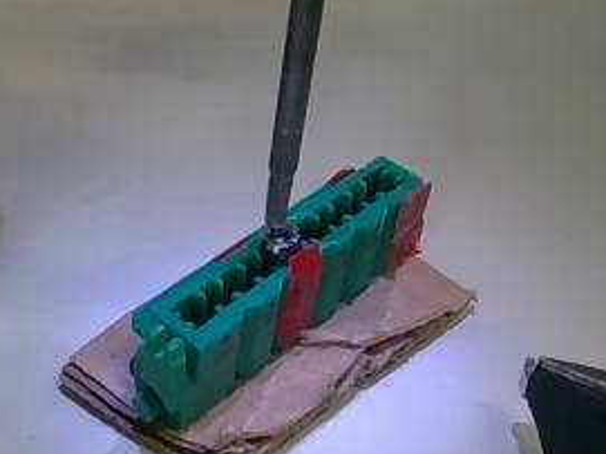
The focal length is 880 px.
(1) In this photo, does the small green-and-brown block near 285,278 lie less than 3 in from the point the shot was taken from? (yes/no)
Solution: no
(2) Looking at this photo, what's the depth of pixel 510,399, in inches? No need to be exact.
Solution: Depth: 4 in.
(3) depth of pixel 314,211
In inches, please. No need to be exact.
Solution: 4 in or so.
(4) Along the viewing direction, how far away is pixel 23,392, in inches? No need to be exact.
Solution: Roughly 4 in.
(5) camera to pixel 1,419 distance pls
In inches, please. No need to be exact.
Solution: Looks like 4 in.
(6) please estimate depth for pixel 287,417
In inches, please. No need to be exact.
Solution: Somewhere near 4 in.
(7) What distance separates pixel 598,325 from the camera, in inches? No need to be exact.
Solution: It's roughly 5 in from the lens.
